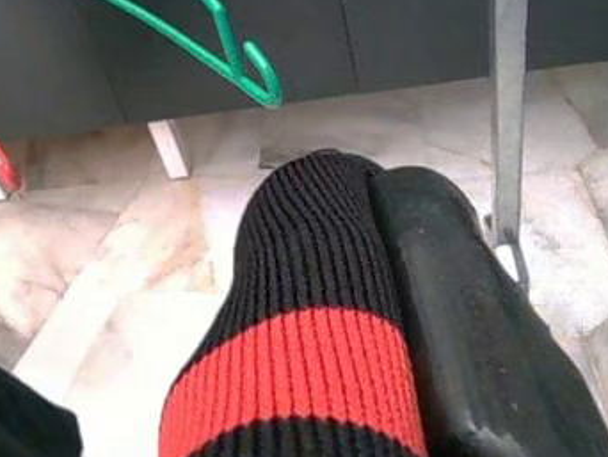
the surface at (550, 296) / the surface at (594, 340) distance (cm):
8.7
the surface at (331, 308) depth estimate (cm):
6.6
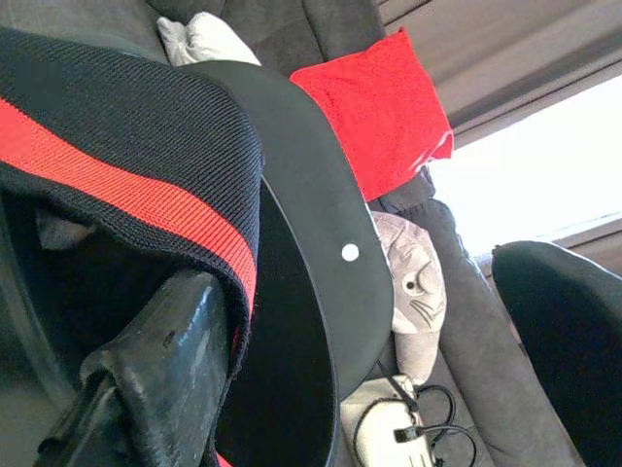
the surface at (506, 270) / the surface at (135, 402) distance (cm):
8.5
the surface at (79, 169) depth estimate (cm):
9.0
